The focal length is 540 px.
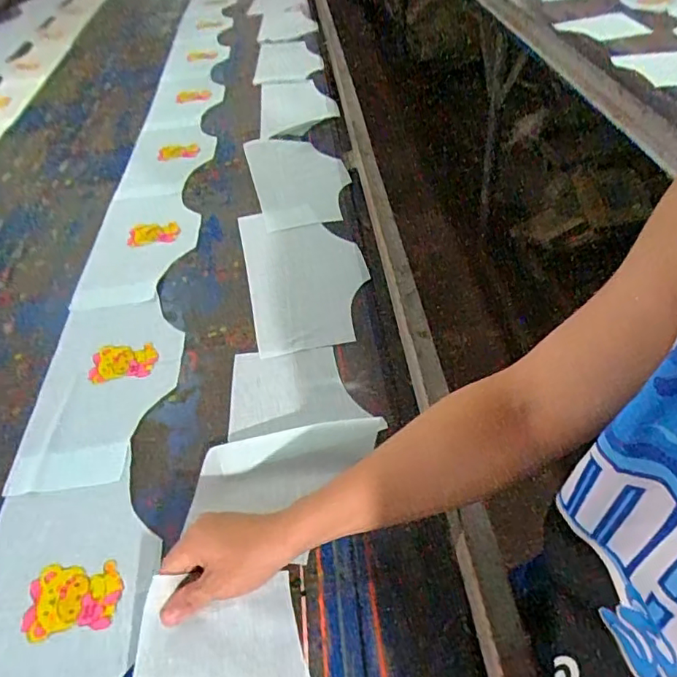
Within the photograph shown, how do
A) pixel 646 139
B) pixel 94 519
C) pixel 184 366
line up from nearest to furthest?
pixel 94 519
pixel 184 366
pixel 646 139

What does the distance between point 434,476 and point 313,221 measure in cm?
56.3

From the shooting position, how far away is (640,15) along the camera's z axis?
4.347 feet

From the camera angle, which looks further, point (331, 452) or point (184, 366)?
point (184, 366)

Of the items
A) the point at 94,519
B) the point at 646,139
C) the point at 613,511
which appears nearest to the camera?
the point at 613,511

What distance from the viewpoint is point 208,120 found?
122.0 centimetres

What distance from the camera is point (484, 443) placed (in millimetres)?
440

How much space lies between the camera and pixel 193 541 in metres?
0.471

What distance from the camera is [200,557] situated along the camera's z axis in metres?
0.465

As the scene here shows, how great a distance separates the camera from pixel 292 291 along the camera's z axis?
78.4 centimetres

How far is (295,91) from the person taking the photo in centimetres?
129.6

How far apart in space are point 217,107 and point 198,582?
1.103m

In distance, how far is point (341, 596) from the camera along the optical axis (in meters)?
0.488

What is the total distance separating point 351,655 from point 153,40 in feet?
5.966

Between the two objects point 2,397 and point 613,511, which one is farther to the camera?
point 2,397

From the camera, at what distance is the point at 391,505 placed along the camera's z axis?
459mm

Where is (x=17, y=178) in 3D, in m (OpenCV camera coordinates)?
(-0.616, -0.308, 1.045)

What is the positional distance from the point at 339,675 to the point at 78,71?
1.436m

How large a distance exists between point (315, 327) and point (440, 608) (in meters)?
0.378

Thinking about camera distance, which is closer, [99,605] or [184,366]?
[99,605]

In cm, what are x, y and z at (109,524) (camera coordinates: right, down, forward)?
(-23.3, 18.9, 55.2)

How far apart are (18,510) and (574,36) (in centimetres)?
151.2

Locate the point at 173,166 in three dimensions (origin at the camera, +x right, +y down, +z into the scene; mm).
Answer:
(-332, -347, 1097)
